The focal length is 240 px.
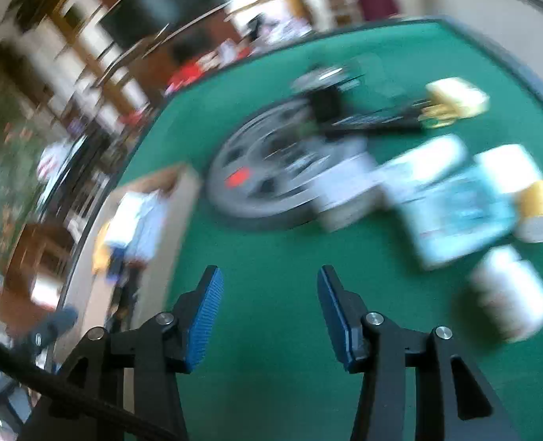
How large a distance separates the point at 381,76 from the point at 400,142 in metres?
0.150

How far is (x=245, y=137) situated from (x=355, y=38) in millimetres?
348

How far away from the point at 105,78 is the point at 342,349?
3.228 ft

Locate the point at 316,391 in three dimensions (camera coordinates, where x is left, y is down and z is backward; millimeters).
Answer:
(-31, 116, -134)

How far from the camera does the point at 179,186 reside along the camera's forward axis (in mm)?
257

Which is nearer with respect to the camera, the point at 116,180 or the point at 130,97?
the point at 116,180

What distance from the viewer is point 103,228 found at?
0.307 m

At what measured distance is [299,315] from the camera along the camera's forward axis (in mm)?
170

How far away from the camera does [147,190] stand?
325 millimetres

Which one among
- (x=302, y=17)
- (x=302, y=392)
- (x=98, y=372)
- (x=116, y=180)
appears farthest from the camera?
(x=302, y=17)

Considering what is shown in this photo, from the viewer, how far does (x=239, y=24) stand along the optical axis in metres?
1.573

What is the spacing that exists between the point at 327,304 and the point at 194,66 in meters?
2.447

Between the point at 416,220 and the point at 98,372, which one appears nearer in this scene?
the point at 98,372

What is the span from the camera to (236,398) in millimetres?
150

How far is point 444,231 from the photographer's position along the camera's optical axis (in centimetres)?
13.4

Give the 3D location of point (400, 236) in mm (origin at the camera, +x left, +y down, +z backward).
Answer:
(-98, 13, -167)

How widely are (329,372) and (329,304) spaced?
3.36 inches

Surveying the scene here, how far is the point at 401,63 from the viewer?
0.281 metres

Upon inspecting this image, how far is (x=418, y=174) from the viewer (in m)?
0.154

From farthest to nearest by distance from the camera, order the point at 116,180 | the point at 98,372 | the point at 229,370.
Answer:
1. the point at 116,180
2. the point at 229,370
3. the point at 98,372

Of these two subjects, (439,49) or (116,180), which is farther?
(116,180)

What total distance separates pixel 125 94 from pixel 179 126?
8.383 ft

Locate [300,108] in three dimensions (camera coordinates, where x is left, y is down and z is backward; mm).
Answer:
(-40, -152, -306)
